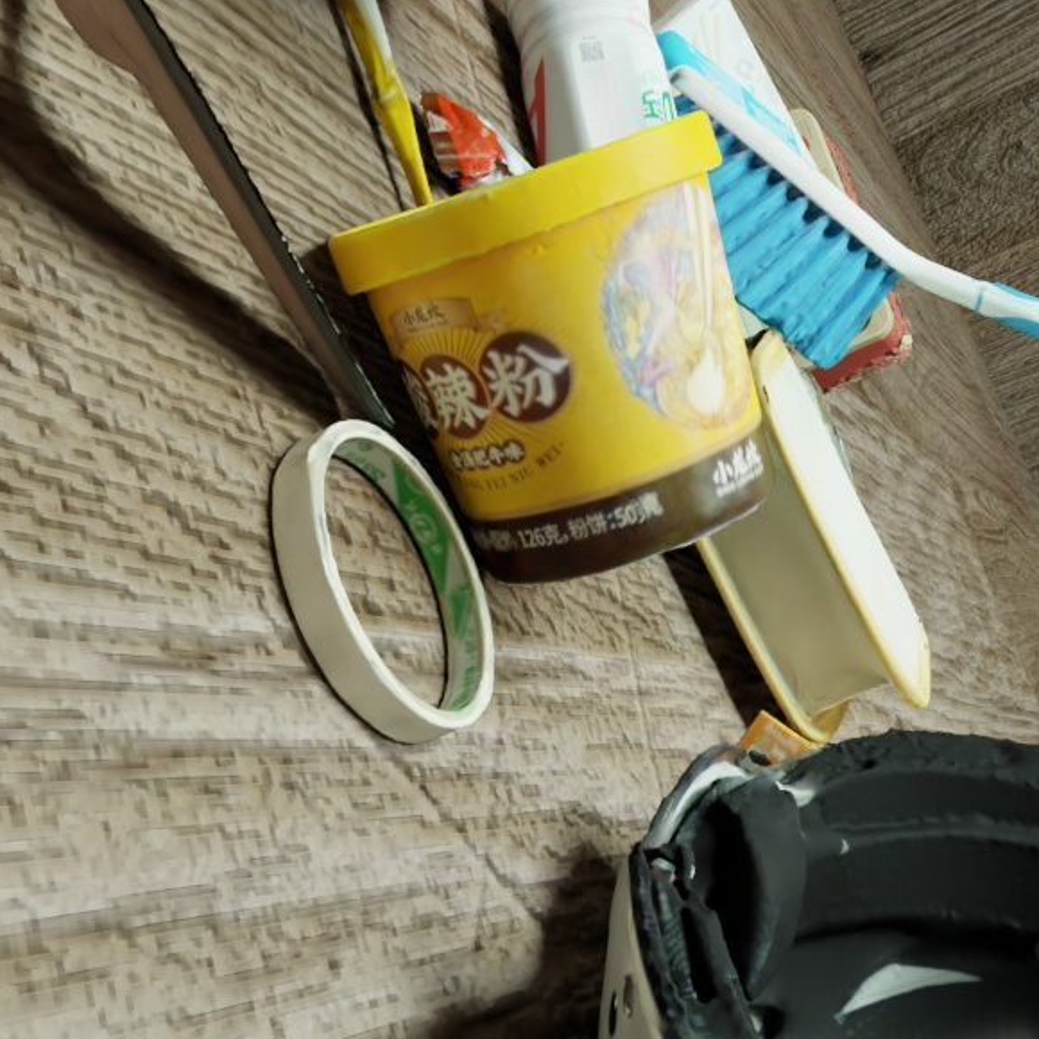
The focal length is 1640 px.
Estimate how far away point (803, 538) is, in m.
0.71
